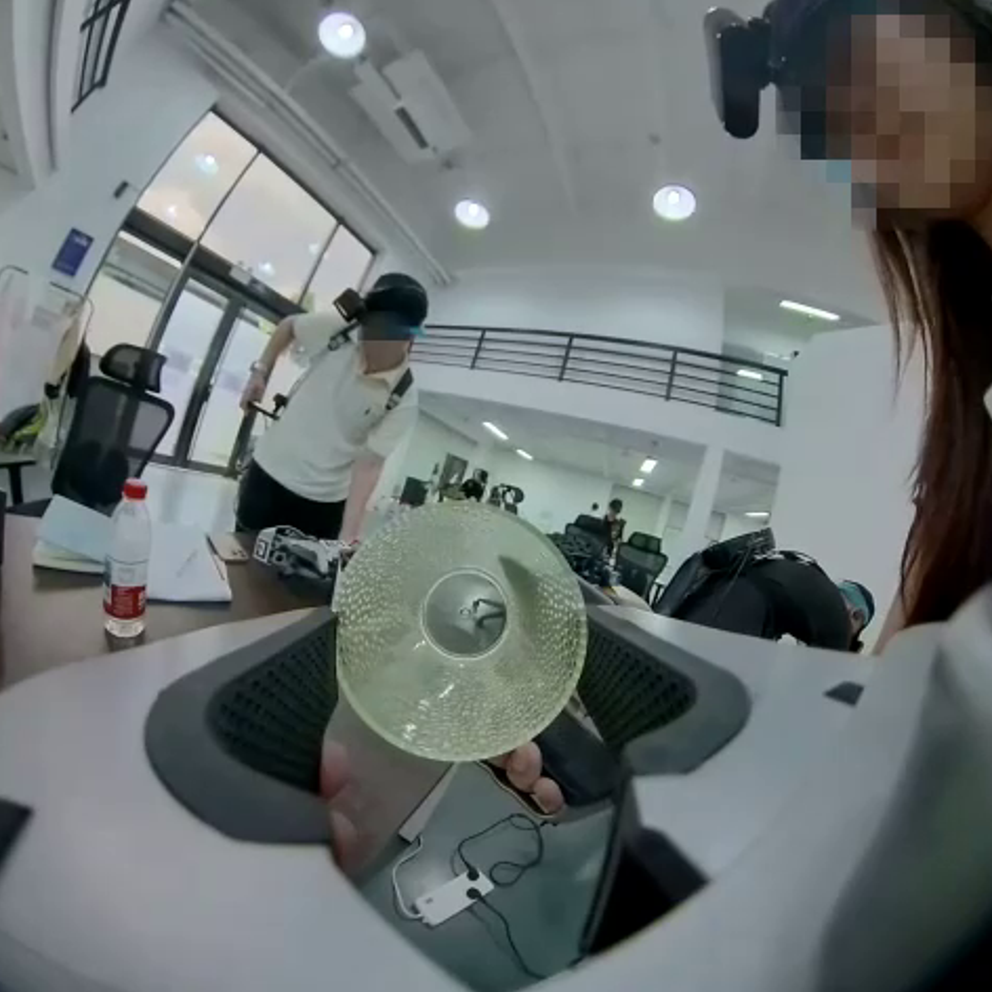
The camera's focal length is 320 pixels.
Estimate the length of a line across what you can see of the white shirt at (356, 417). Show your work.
Real span ≈ 39.7 cm
Edge pixels: (290, 398), (409, 432)
Span in pixels = √((409 - 290)² + (432 - 398)²) = 124 px
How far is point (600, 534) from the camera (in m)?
3.32
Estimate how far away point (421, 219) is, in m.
4.53
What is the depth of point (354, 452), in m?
0.99
